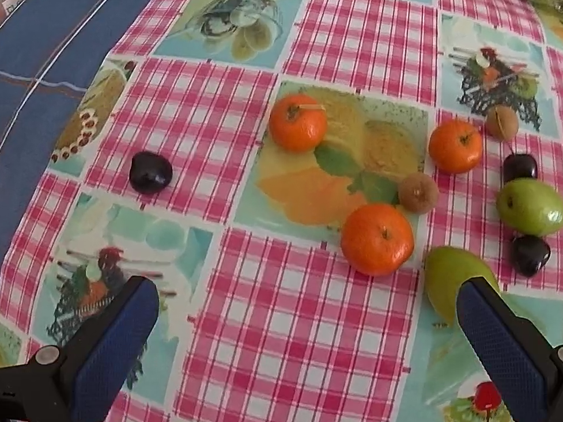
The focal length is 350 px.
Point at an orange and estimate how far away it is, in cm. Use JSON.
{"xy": [376, 241], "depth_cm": 18.0}
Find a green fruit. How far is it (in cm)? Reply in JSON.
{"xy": [529, 205], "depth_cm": 18.7}
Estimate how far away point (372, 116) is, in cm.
25.2
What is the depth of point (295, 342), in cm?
18.7
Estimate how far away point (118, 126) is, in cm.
25.3
